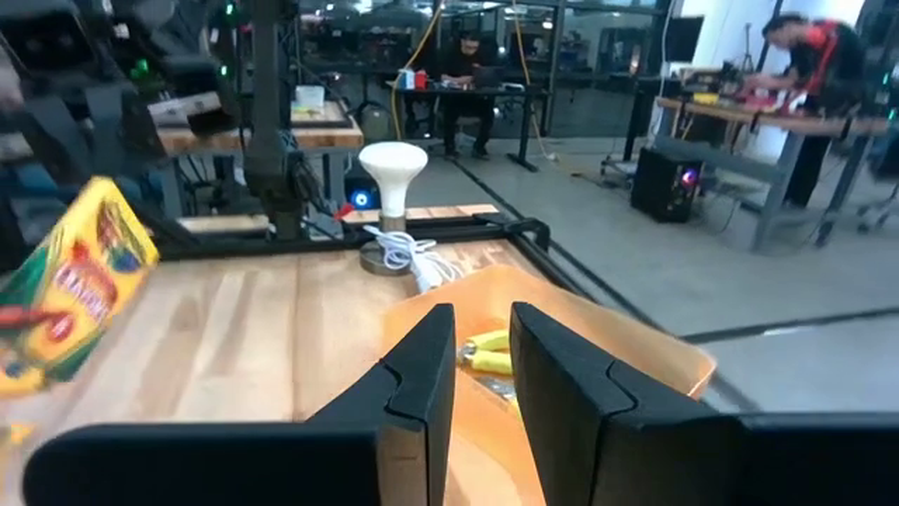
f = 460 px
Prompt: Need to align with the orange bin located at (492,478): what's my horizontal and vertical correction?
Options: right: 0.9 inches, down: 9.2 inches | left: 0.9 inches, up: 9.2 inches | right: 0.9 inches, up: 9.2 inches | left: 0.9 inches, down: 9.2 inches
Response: right: 0.9 inches, down: 9.2 inches

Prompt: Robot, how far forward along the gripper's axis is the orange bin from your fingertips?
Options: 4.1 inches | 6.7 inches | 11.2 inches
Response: 6.7 inches

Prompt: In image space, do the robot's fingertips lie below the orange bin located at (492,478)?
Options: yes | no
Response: no

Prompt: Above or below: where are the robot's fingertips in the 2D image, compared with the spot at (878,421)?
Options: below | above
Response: above

